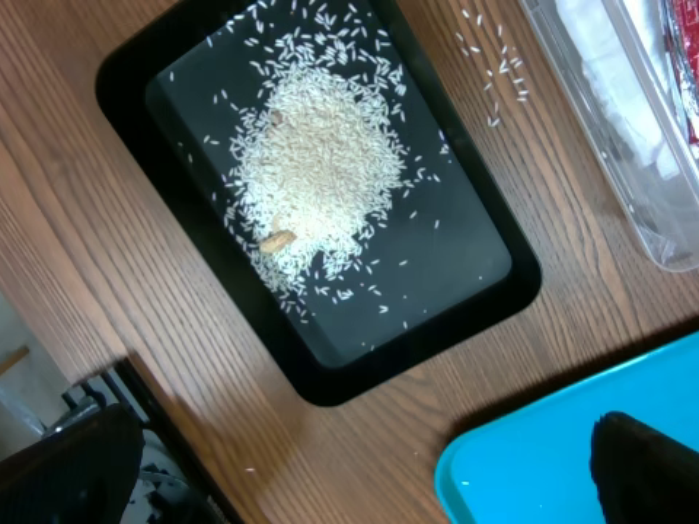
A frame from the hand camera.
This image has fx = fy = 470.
What is the distance between point (197, 296) and point (395, 406), measured point to point?
a) 18 centimeters
b) 10 centimeters
c) 6 centimeters
d) 3 centimeters
a) 18 centimeters
Estimate how far from the lens point (395, 406) is.
a) 76 centimeters
b) 38 centimeters
c) 156 centimeters
d) 18 centimeters
b) 38 centimeters
I'm checking: point (197, 296) further than 73 centimeters from the camera?
a) Yes
b) No
b) No
Tell me the distance from the viewpoint to point (364, 181).
a) 10 centimeters
b) 18 centimeters
c) 33 centimeters
c) 33 centimeters
farther from camera: point (172, 403) than point (252, 28)?
a) Yes
b) No
a) Yes
Under 48 centimeters from the camera, point (635, 393)?
a) Yes
b) No
a) Yes
Camera-to-point (156, 348) range?
a) 24 centimeters
b) 38 centimeters
b) 38 centimeters
